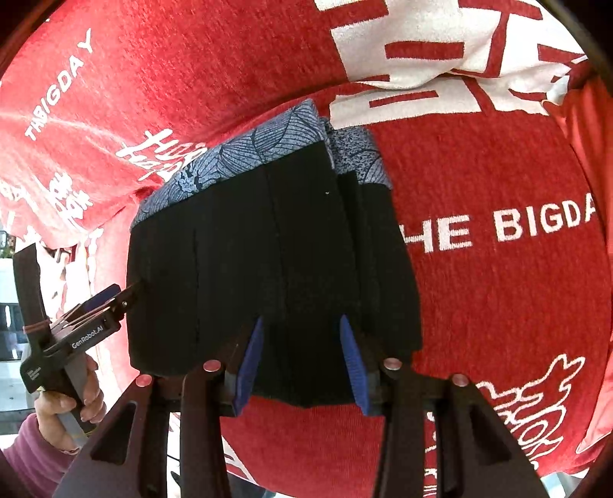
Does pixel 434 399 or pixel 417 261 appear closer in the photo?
pixel 434 399

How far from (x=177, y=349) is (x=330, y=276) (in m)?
0.150

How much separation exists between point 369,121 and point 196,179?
16.9 cm

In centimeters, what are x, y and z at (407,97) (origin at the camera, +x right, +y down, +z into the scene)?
(11.2, -16.5, 18.0)

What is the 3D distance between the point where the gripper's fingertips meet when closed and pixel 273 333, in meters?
0.020

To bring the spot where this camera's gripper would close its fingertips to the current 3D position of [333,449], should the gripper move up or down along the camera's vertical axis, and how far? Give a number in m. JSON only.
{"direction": "down", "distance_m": 0.139}

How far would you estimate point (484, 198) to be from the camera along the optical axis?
0.454 ft

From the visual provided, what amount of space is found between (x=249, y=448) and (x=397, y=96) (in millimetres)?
413

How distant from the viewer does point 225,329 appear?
0.511 feet

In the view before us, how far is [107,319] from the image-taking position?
0.463 feet

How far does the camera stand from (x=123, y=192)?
36.3 centimetres

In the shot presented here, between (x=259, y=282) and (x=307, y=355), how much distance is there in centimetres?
5.3

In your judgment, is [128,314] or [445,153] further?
[128,314]

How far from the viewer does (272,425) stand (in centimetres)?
18.6

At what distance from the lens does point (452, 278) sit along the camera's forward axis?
5.67 inches

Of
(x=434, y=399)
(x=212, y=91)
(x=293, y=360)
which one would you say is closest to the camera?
(x=434, y=399)

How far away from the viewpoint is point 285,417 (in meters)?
0.182

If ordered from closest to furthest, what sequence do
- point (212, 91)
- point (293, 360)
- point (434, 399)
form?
point (434, 399) → point (293, 360) → point (212, 91)

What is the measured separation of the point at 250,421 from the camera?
0.645 feet

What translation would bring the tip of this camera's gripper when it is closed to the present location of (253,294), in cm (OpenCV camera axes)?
(-3.0, -1.3, 1.8)

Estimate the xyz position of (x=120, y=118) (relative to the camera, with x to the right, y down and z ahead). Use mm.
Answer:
(-236, -183, 198)

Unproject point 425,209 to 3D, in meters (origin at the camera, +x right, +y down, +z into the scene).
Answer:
(0.098, -0.037, 0.160)

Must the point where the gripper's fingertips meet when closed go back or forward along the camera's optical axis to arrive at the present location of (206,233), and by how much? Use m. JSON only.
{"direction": "forward", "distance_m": 0.042}

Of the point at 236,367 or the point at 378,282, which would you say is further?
the point at 378,282

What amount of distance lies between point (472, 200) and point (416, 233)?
57mm

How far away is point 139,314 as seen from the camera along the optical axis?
0.666 ft
